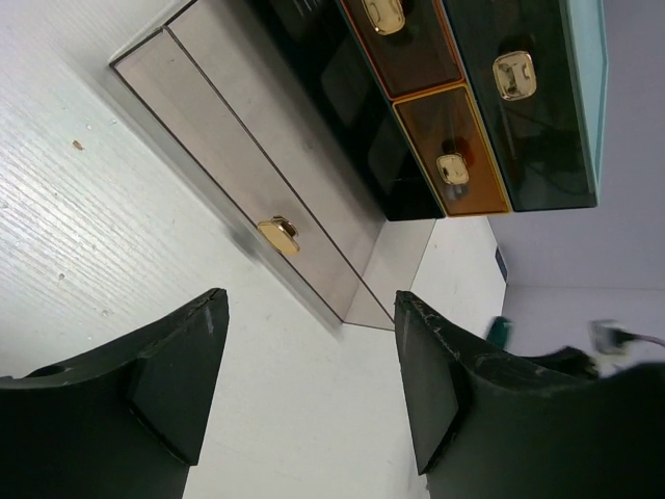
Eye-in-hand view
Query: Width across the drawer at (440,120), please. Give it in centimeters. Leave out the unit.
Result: 6.9
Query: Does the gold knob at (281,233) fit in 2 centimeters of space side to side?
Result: nope
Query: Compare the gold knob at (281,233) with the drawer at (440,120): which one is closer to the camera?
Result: gold knob
